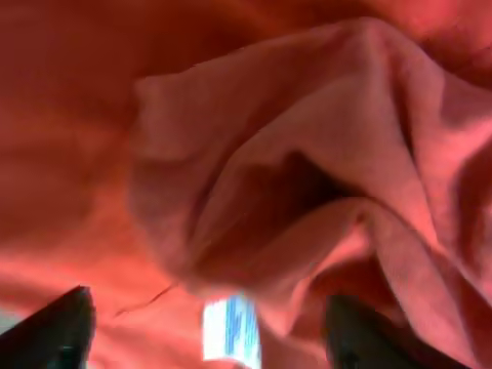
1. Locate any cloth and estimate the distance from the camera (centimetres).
293,154, 11.2 cm
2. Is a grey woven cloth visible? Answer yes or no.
no
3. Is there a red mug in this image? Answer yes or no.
no
